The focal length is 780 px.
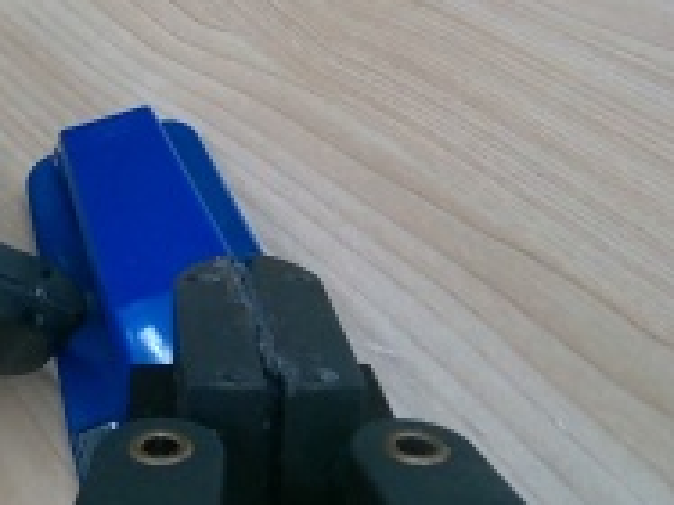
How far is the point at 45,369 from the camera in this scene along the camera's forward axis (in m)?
0.17

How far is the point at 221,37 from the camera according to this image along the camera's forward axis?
0.25m

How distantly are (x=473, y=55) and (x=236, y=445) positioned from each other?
188 millimetres

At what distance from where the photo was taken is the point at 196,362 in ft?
0.27

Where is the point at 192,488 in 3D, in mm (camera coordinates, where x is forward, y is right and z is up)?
(64, -12, -20)

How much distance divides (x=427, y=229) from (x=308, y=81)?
0.204 feet

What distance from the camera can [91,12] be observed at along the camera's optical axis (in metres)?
0.25

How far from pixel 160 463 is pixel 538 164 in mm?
170

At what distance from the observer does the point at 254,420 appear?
0.257 ft

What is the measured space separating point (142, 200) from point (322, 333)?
0.09 metres

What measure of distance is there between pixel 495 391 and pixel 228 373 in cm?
11.0

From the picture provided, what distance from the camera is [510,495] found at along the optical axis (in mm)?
69

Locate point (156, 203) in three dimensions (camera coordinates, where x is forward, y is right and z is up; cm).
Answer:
(16.1, -3.8, 1.0)

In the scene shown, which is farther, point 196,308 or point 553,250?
point 553,250

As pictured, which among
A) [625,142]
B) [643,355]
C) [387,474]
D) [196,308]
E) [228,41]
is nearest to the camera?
[387,474]

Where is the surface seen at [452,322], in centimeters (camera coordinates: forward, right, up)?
(18.8, 2.5, -1.6)

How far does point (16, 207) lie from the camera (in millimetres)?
204

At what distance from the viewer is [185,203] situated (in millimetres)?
161

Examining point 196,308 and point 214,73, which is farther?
point 214,73

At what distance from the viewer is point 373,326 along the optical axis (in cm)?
18.7

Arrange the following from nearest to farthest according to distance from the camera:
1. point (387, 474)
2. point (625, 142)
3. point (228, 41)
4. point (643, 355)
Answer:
1. point (387, 474)
2. point (643, 355)
3. point (625, 142)
4. point (228, 41)

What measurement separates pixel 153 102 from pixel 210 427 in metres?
0.17
